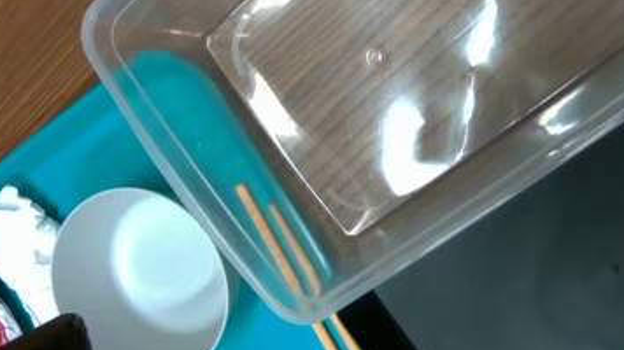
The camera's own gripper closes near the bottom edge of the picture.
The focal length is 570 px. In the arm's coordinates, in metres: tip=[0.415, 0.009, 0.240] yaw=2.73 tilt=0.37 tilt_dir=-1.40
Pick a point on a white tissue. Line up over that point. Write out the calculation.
White tissue: pixel (13, 231)
Going straight down, the gripper lands at: (451, 150)
Error right in the picture ≈ -0.292 m
Error up in the picture ≈ -0.064 m
Picture right, in the arm's axes = (cos(yaw), sin(yaw)) = (cos(2.73), sin(2.73)) = (-0.916, 0.400)
Picture up, in the arm's axes = (-sin(yaw), cos(yaw)) = (-0.400, -0.916)
Move = error right * picture right + error up * picture up = -0.292 * (-0.916, 0.400) + (-0.064) * (-0.400, -0.916) = (0.293, -0.058) m
Target = tip + move = (0.415, 0.009) + (0.293, -0.058) = (0.708, -0.049) m
Length of the move = sqrt(0.293^2 + (-0.058)^2) = 0.299 m
Lined up before the move (within 0.02 m)? 0.299 >= 0.02, so no
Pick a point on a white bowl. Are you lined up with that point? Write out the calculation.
White bowl: pixel (139, 272)
Going straight down, the gripper lands at: (451, 150)
Error right in the picture ≈ -0.208 m
Error up in the picture ≈ -0.091 m
Picture right, in the arm's axes = (cos(yaw), sin(yaw)) = (cos(2.73), sin(2.73)) = (-0.916, 0.400)
Picture up, in the arm's axes = (-sin(yaw), cos(yaw)) = (-0.400, -0.916)
Move = error right * picture right + error up * picture up = -0.208 * (-0.916, 0.400) + (-0.091) * (-0.400, -0.916) = (0.227, 0.000) m
Target = tip + move = (0.415, 0.009) + (0.227, 0.000) = (0.642, 0.009) m
Length of the move = sqrt(0.227^2 + 0.000^2) = 0.227 m
Lined up (within 0.02 m)? 0.227 >= 0.02, so no
